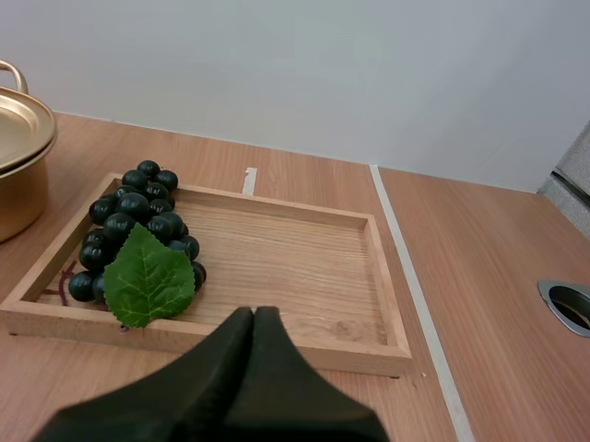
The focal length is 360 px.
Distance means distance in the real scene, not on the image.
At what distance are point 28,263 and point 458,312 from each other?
13.92 inches

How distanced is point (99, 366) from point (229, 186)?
0.739ft

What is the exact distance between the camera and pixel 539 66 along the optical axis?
1.383 ft

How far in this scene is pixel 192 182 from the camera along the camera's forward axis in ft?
1.28

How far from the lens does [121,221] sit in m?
0.23

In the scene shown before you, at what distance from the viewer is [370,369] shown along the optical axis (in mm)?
248

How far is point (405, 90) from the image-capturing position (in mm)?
439

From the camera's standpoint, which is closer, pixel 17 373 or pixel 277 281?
pixel 17 373

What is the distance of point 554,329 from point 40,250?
1.462 ft

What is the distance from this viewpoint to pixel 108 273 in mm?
205

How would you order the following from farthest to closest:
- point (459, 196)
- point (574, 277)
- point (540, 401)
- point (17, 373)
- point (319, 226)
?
point (459, 196) → point (574, 277) → point (319, 226) → point (540, 401) → point (17, 373)

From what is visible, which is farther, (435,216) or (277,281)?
(435,216)

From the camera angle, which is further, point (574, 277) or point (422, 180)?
point (422, 180)

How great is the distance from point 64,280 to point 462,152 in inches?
18.99

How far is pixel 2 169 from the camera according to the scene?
0.23 m

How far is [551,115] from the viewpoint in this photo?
0.46 m

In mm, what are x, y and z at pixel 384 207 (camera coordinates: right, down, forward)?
(104, -20, 423)

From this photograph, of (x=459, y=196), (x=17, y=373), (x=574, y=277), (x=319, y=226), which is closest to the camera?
(x=17, y=373)

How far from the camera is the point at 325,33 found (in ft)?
1.31

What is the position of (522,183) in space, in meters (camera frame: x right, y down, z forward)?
(0.332, -0.061, 0.523)

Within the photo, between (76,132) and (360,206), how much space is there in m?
0.35

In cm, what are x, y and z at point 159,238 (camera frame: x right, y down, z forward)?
(-9.4, 0.9, 24.2)

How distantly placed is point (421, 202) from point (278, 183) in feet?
0.60
